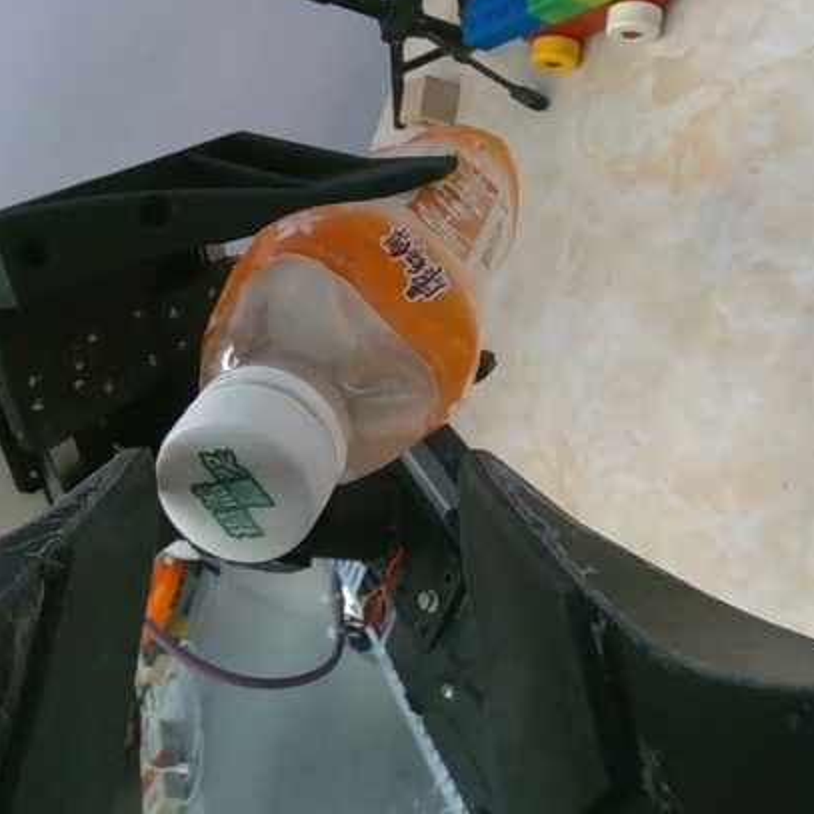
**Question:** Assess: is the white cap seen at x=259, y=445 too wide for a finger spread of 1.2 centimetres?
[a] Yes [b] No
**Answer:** [a]

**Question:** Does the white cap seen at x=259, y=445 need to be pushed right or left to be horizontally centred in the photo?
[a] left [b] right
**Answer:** [b]

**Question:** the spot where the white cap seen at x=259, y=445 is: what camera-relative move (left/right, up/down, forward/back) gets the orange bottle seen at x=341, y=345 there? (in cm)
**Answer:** 1.4 centimetres to the left; 1.6 centimetres down; 3.2 centimetres back

